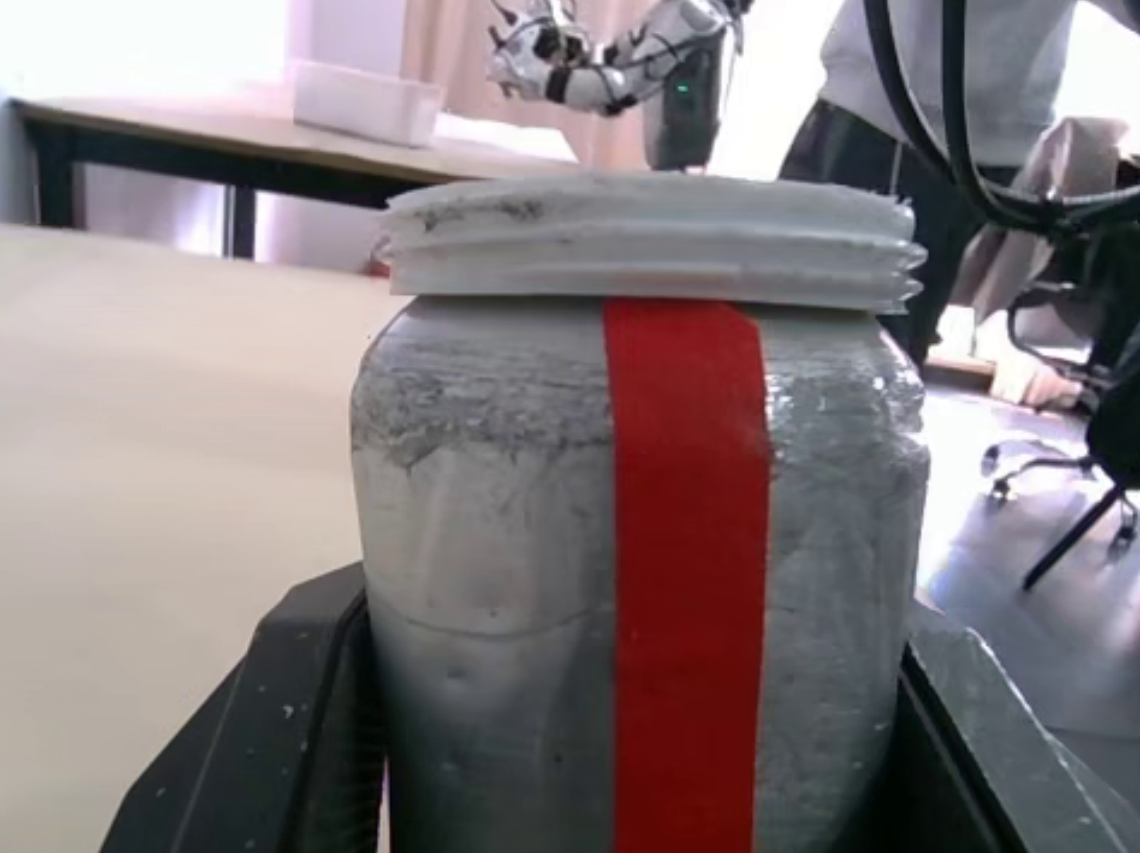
> I'm curious how long the lid at x=638, y=236 is. In centimetres, please. No need to be exact. Write numbers in words.
Four centimetres.
> What's the z-distance of the lid at x=638, y=236 from the camera? In centimetres, please. No need to be exact. Write numbers in words.
Six centimetres.
